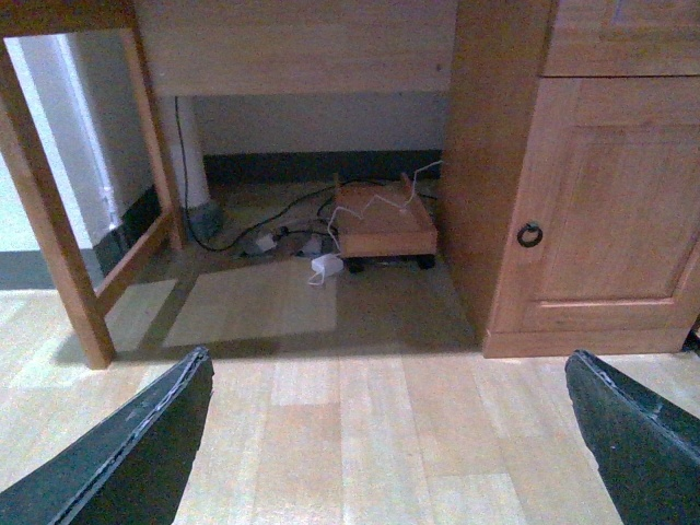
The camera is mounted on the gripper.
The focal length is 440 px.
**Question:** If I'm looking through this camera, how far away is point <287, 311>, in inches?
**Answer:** 40

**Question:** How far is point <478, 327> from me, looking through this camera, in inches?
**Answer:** 35

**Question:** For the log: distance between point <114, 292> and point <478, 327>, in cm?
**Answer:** 78

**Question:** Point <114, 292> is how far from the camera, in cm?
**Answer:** 94

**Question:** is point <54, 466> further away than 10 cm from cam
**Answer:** No.

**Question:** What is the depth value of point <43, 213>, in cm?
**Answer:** 69

